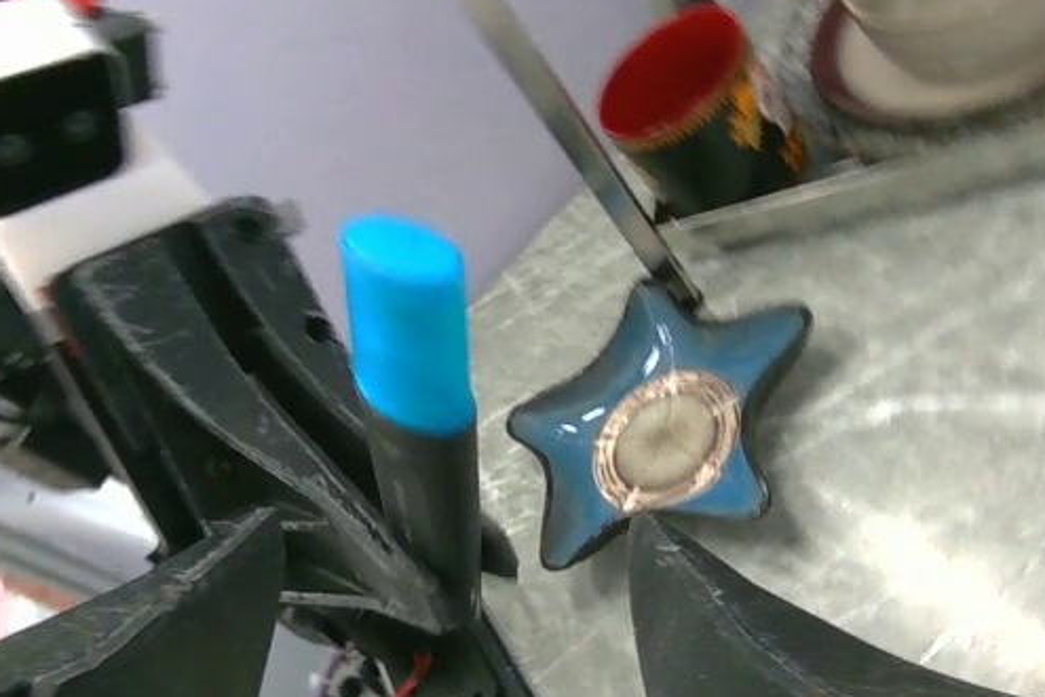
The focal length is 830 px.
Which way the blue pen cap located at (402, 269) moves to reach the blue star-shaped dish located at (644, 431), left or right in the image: right.
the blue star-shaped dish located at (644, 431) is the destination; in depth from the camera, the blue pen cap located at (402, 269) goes farther
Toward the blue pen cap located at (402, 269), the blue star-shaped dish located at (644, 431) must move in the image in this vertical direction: up.
